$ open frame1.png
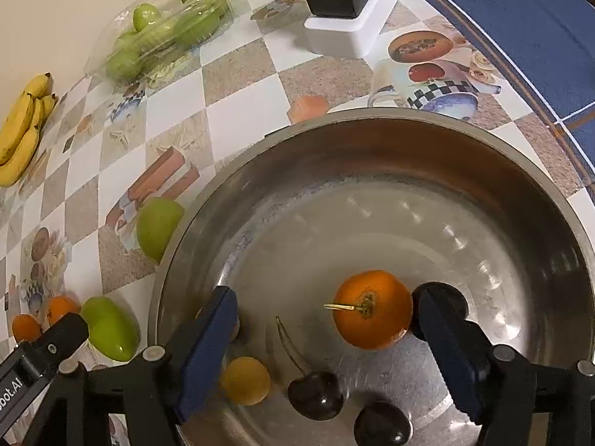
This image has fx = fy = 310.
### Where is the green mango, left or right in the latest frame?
left

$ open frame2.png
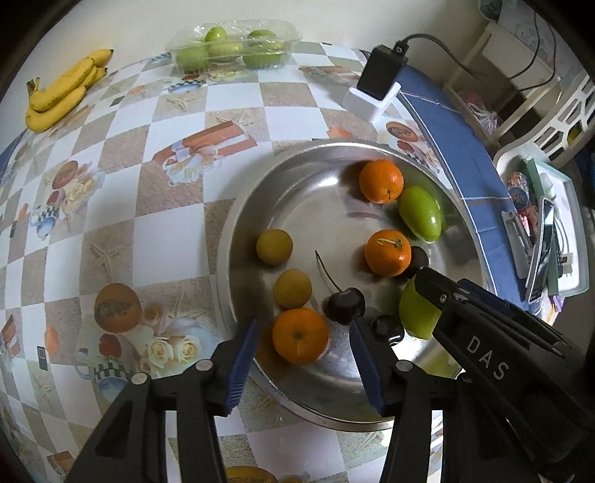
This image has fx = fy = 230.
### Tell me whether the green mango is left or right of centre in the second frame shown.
right

